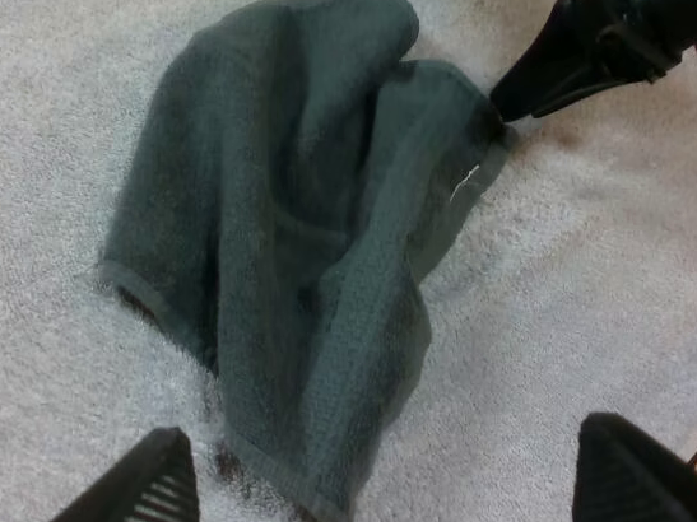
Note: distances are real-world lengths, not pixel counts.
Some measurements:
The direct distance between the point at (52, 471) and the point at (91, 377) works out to 4.2 cm.
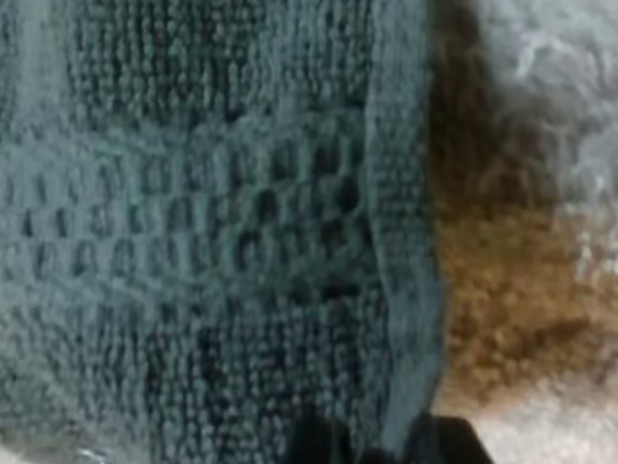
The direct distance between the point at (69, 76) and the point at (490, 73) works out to 6.1 cm.
